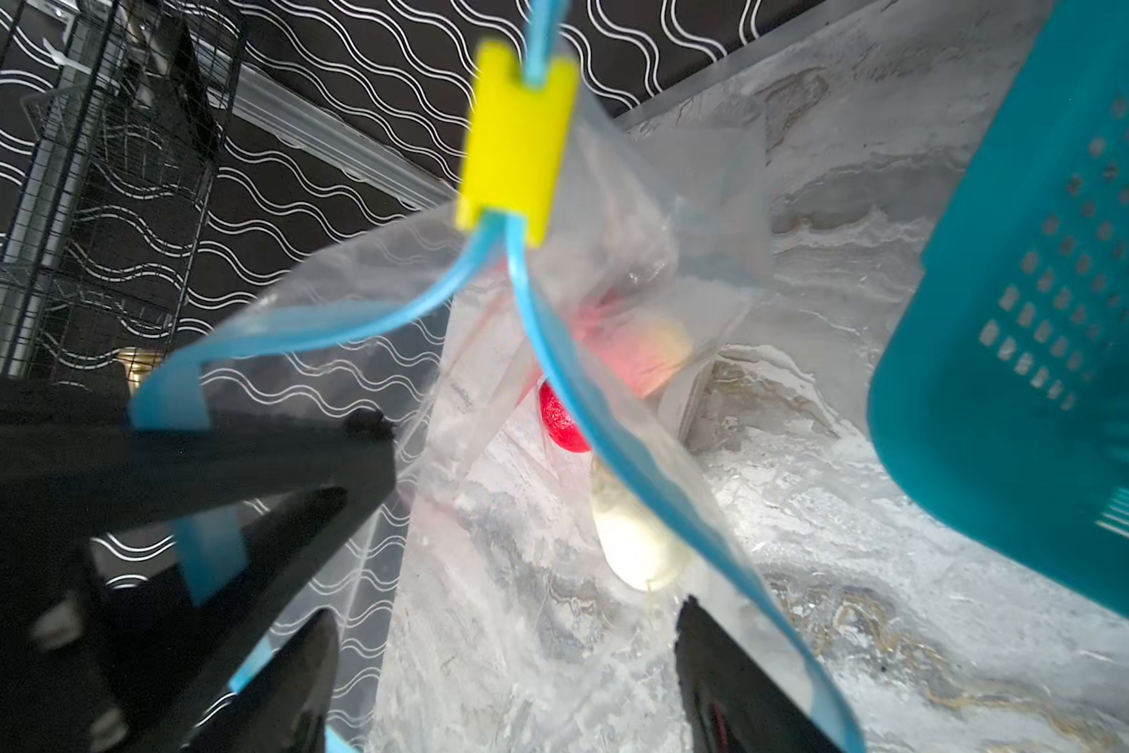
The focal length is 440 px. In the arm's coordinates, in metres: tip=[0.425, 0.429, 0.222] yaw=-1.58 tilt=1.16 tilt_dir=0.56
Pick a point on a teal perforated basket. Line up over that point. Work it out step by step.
Teal perforated basket: at (1012, 413)
Spot straight below the gripper: (832, 604)
Offset right in the image ≈ 0.083 m
Offset up in the image ≈ 0.055 m
Image right, in the arm's axes = (cos(yaw), sin(yaw)) = (cos(-1.58), sin(-1.58)) = (-0.009, -1.000)
Image up, in the arm's axes = (-sin(yaw), cos(yaw)) = (1.000, -0.009)
Move = offset right × image right + offset up × image up = 0.083 × (-0.009, -1.000) + 0.055 × (1.000, -0.009) = (0.054, -0.083) m
New position = tip + move = (0.425, 0.429) + (0.054, -0.083) = (0.479, 0.346) m
Distance to move = √(0.054² + (-0.083)²) = 0.099 m
Lined up before the move (within 0.02 m)? 0.099 ≥ 0.02, so no
